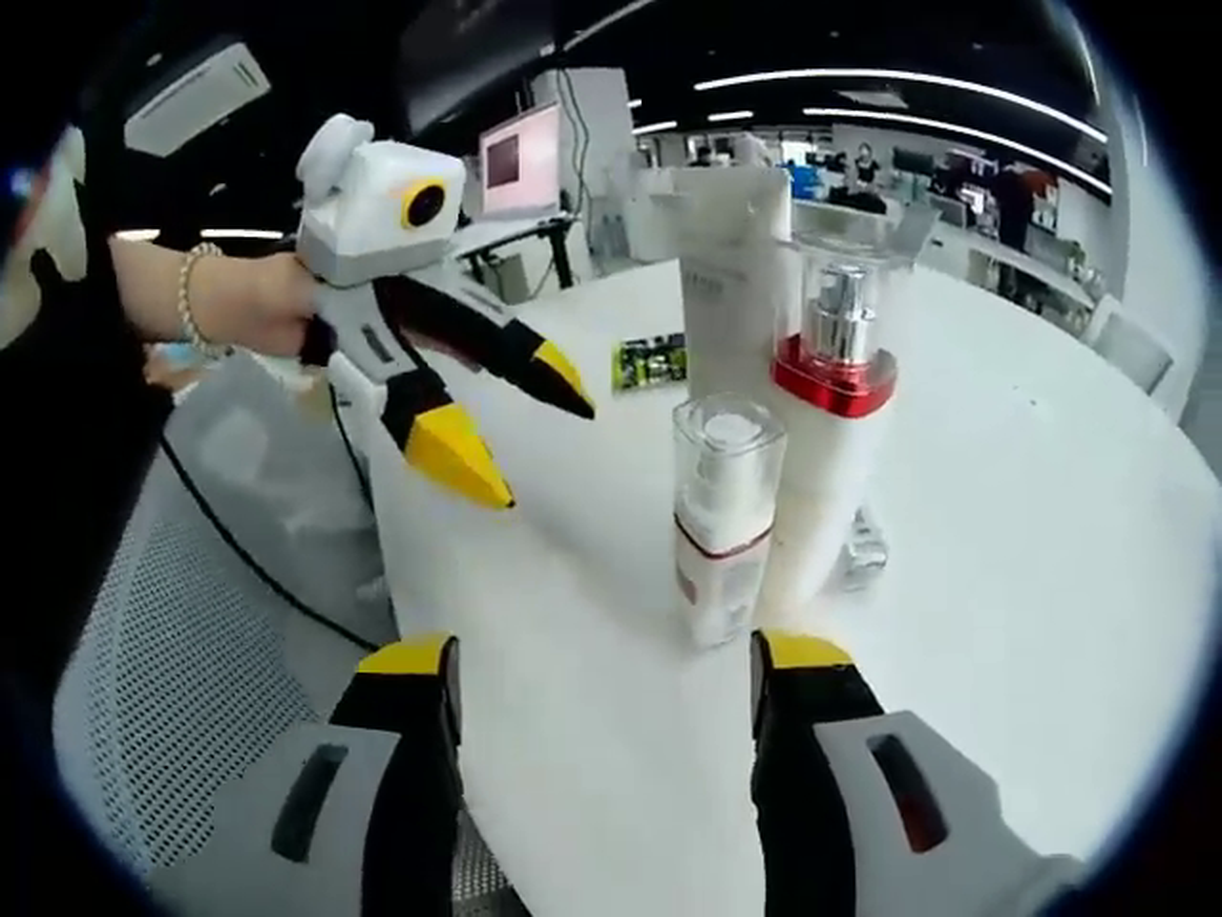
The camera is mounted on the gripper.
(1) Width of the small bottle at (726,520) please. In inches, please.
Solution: roughly 1.3 in
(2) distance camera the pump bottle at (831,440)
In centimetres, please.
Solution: The depth is 11.2 cm.
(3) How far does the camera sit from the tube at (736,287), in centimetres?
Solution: 12.9 cm from the camera.
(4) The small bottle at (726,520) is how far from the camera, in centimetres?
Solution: The small bottle at (726,520) sits about 11.5 cm away.
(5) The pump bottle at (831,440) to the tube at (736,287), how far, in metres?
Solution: roughly 0.062 m
